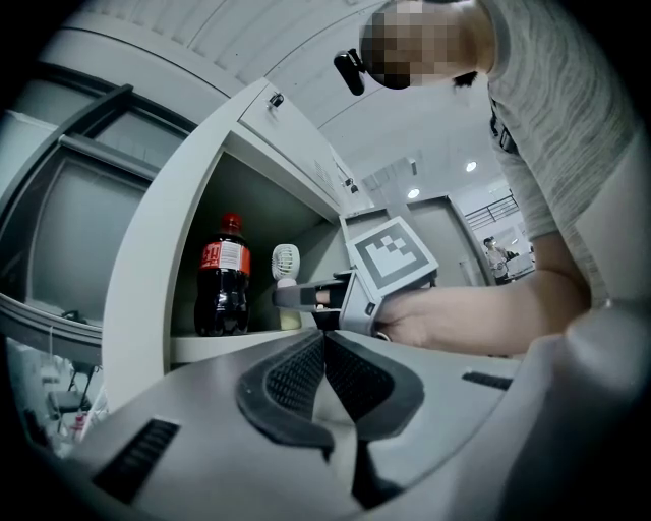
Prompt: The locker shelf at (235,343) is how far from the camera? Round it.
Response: 12 centimeters or so.

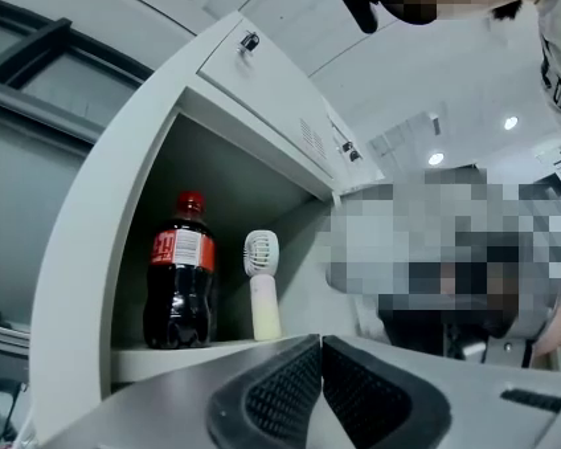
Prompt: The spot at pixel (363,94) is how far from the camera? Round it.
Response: 170 centimeters or so.

